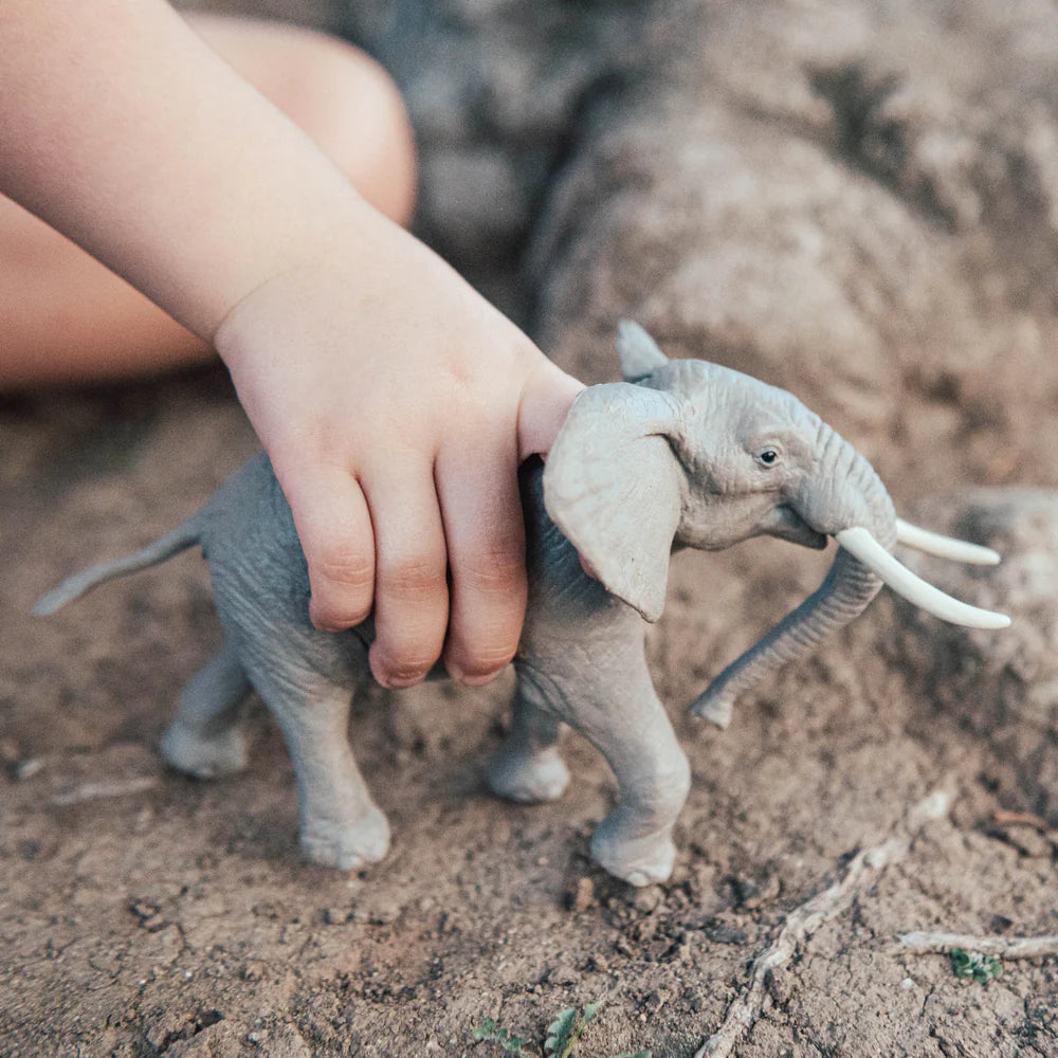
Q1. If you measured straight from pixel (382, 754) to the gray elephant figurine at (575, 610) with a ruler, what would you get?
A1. It's about 3.3 inches.

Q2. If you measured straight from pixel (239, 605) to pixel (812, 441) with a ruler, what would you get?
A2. It's about 3.9 inches.

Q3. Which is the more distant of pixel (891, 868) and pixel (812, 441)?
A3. That would be pixel (891, 868).

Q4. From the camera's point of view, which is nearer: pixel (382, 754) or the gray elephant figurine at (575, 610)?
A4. The gray elephant figurine at (575, 610) is nearer the lens.

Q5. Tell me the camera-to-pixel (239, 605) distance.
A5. Approximately 10.4 inches.

